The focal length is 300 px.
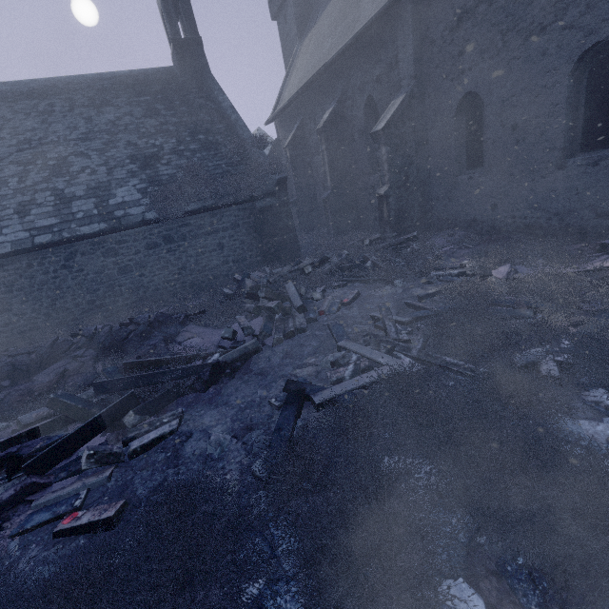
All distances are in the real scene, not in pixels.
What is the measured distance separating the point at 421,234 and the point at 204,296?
24.9 feet

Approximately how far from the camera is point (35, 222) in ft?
29.9

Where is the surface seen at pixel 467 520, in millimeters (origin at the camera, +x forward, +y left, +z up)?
(2277, -1221, -1619)

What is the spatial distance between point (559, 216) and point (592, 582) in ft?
25.3

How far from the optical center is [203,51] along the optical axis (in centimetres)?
1368

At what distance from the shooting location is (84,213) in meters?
9.46

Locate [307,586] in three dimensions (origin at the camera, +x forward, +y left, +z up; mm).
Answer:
(2193, -24, -2032)

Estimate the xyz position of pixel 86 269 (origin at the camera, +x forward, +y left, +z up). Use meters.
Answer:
(9.49, 6.81, 1.08)

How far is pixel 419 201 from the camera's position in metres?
10.5

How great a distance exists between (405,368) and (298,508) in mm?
2202

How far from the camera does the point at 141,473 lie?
3678mm

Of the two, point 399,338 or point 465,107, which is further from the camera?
point 465,107

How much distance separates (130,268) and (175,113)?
23.0 feet

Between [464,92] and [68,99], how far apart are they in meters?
14.5

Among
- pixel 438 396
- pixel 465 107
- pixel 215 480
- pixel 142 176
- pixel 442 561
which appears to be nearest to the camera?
pixel 442 561

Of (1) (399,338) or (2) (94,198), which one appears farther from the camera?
(2) (94,198)

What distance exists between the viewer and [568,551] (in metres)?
2.07

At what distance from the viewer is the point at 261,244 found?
1130 centimetres

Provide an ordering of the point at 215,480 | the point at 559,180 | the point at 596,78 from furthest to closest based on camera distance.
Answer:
1. the point at 559,180
2. the point at 596,78
3. the point at 215,480

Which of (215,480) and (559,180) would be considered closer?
(215,480)

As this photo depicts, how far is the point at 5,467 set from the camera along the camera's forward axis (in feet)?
12.5

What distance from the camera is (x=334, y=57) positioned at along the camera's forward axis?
11.7 m

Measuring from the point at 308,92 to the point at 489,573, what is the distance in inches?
709
